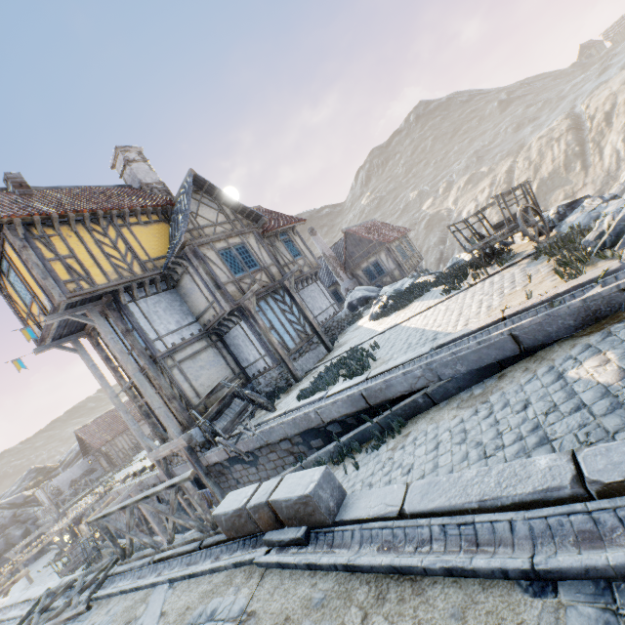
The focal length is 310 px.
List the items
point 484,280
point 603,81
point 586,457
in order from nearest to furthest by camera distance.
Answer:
point 586,457 < point 484,280 < point 603,81

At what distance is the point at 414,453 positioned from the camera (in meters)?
5.28

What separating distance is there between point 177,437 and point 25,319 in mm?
7411

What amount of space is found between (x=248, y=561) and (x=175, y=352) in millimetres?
9982

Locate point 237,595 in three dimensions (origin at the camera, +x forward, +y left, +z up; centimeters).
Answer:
(341, 81, -308)

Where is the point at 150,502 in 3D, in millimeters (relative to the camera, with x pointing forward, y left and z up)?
(5184, 2681, -3151)

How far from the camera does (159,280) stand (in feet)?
42.8

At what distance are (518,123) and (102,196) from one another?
8216cm

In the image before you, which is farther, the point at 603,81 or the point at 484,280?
the point at 603,81

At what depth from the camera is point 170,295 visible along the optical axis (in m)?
13.5

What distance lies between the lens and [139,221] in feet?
44.1

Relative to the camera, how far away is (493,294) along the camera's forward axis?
7.25 m

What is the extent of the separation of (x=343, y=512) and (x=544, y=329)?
394 cm

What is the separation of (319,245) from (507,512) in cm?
2586

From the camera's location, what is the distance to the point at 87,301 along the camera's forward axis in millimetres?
11188

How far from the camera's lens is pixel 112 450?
33594mm

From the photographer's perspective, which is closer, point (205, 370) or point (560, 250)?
point (560, 250)

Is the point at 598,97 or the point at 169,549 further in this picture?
the point at 598,97

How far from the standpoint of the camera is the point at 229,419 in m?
9.86

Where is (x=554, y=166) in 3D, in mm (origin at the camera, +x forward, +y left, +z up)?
(42438, -32823, 19826)

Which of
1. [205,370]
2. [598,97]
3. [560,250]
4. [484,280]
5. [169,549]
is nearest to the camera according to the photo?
[169,549]

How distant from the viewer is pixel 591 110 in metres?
42.7

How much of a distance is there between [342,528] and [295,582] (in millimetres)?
658
